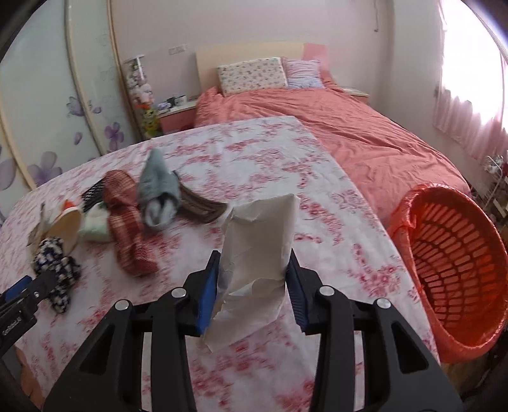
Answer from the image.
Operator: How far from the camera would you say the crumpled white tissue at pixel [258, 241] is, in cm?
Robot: 10.1 centimeters
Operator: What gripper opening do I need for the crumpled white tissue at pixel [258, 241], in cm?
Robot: 3.5 centimeters
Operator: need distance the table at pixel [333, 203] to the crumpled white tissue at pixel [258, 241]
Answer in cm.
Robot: 13.0 centimeters
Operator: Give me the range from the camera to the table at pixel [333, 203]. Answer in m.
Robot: 0.199 meters
